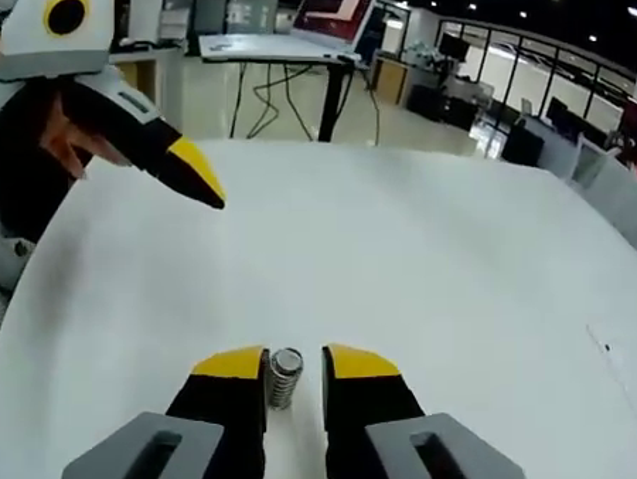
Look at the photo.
- How far is the spring located at x=283, y=376 from where the picture was taken in meters? Digits only.
= 0.12
- What distance separates the spot at pixel x=480, y=23 from the camera in meters? Digits only.
= 4.10
- For the spot at pixel x=210, y=108 and the spot at pixel x=228, y=50, how much farther from the camera is the first in meters? Digits only.
= 2.42
- Compute the depth of the spot at pixel x=467, y=20 in camera coordinates. Give it in meters. Digits only.
= 4.27
- depth check: the spot at pixel x=177, y=0 beyond the spot at pixel x=322, y=184? Write 1 for yes and 0 for no.
= 1
- Need depth of the spot at pixel x=241, y=145 from the camera. Give it in meters. Digits only.
= 0.44
